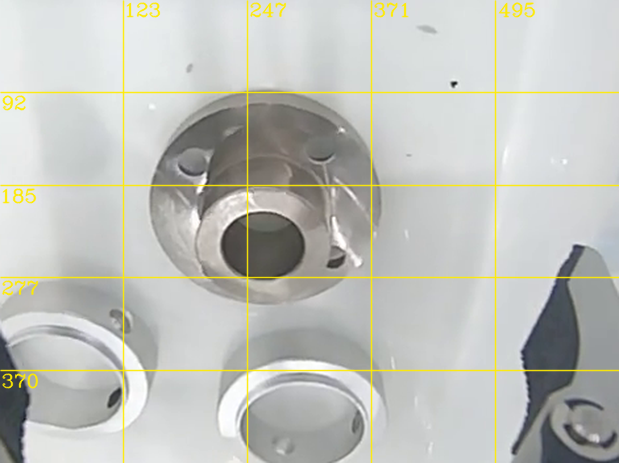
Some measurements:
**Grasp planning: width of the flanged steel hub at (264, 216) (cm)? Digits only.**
5.2

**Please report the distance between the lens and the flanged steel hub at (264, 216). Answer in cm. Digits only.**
13.9

